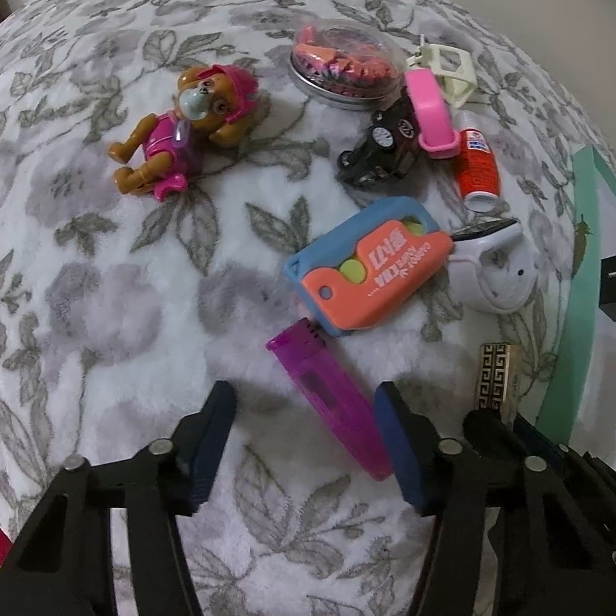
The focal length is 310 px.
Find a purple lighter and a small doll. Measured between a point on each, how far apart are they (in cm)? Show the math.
Purple lighter: pixel (341, 404), depth ≈ 12.1 cm
Small doll: pixel (216, 104), depth ≈ 11.3 cm
Offset across the image ≈ 14.2 cm
Depth offset = 12.1 − 11.3 = 0.8 cm
Distance = √(offset across the image² + depth offset²) = √(14.2² + 0.8²) = 14.2 cm
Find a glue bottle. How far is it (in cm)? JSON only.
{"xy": [474, 165], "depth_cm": 14.2}
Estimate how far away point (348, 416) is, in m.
0.121
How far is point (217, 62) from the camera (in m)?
0.143
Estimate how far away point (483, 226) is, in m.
0.144
